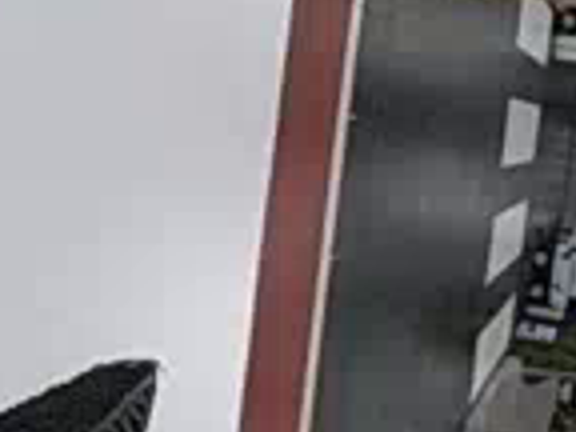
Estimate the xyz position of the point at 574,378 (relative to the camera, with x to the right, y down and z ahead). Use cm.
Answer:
(279.9, 161.8, 830.0)

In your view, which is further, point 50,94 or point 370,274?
point 370,274

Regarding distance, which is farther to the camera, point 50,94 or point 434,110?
point 434,110

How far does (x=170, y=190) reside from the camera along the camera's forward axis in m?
0.475

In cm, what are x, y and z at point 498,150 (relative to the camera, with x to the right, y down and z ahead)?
(152.9, -47.7, 619.4)

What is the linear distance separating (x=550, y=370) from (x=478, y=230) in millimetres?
3100

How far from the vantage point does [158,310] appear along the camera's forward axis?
1.588 feet

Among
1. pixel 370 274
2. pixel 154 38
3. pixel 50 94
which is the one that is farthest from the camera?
pixel 370 274

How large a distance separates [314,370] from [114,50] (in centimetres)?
296.9

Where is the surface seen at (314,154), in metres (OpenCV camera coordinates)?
(0.097, -0.210, 2.969)

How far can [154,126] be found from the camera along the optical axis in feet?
1.483

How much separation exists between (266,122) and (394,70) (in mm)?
3170

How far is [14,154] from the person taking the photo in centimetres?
37.0

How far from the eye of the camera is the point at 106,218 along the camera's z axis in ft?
1.412

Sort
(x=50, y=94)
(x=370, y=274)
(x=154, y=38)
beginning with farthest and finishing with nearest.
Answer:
(x=370, y=274) > (x=154, y=38) > (x=50, y=94)

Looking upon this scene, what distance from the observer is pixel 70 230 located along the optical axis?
40.9 centimetres

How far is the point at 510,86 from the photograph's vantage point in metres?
6.297

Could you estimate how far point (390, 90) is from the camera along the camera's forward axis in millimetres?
3617

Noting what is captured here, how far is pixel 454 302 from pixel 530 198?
9.530 ft

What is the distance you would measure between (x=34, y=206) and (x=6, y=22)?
0.250 feet

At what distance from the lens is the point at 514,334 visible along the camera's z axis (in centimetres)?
850.6

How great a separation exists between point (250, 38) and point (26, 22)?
0.180m

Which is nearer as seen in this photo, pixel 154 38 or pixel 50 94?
pixel 50 94
